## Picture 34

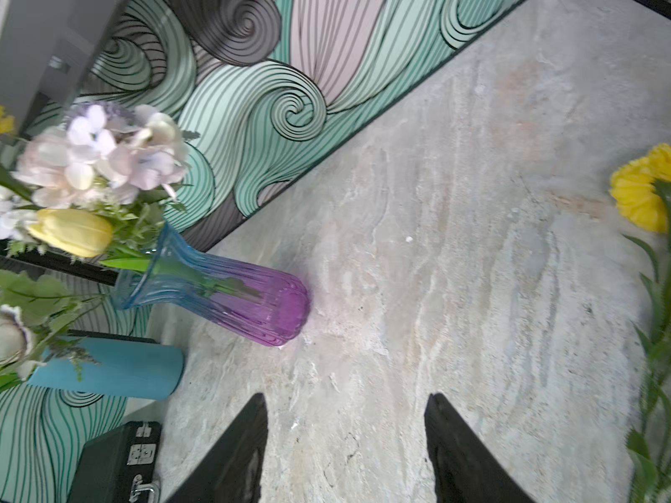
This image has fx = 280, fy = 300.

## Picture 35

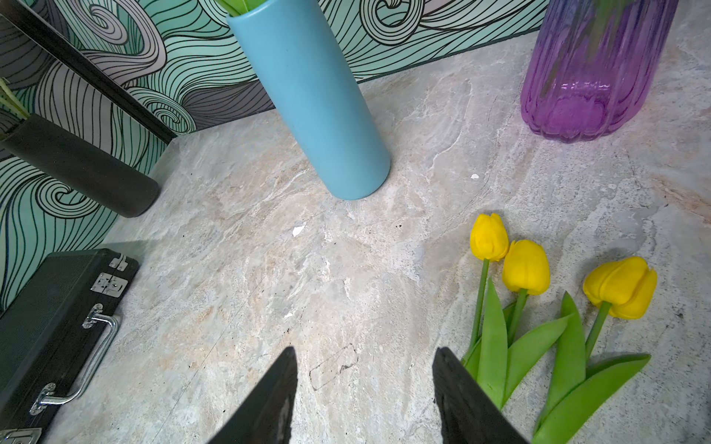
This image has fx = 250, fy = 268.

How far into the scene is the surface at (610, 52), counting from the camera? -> 21.0 cm
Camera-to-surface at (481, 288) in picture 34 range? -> 29.9 cm
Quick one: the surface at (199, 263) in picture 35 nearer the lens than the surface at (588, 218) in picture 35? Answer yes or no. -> no
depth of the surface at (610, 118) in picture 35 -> 24.6 cm
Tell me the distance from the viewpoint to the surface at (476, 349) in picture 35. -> 21.0 cm
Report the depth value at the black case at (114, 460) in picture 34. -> 50.5 cm
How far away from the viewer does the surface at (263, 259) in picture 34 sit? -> 57.8 cm
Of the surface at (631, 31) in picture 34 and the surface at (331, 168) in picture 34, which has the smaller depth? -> the surface at (631, 31) in picture 34
